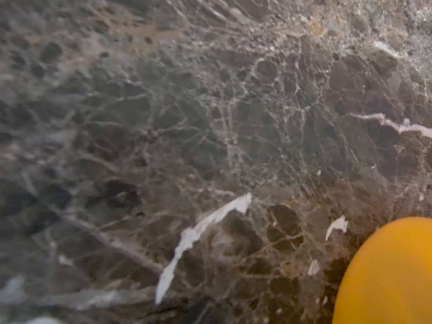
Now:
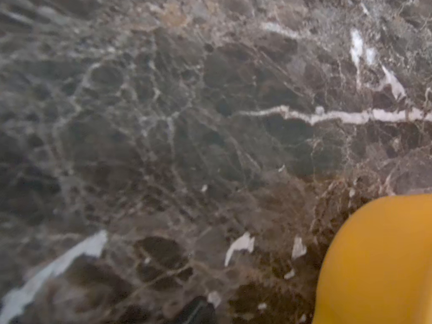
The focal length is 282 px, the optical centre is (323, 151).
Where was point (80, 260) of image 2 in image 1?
[232, 213]
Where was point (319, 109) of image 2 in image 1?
[406, 120]
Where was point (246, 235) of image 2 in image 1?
[342, 218]
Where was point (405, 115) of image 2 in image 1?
out of view
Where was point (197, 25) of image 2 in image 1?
[330, 37]
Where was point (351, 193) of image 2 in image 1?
[421, 197]
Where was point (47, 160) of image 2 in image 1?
[222, 130]
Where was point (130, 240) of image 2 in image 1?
[265, 205]
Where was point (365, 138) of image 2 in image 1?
out of view
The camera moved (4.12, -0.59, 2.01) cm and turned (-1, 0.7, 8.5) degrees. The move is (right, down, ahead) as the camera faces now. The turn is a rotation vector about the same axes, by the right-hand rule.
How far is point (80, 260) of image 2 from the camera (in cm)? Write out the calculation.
Match in image 1: (232, 213)
Lens distortion: small, but non-square pixels can throw off triangulation
Depth: about 8.3 cm
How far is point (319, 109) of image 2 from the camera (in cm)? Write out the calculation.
Match in image 1: (406, 120)
Lens distortion: small
With the camera's turn undone = (406, 120) rotated by (1, -0.7, -8.5) degrees = (397, 103)
Shift in x = 397 - 319 = 78 px
Pixels from centre = 397 - 323 = 74 px
Depth = (focal length * move right - pixels from centre * move ahead) / shift = (282 * 4.12 - 74 * 2.01) / 78 = (1161.84 - 148.74) / 78 = 1013.1 / 78 = 13.0 cm
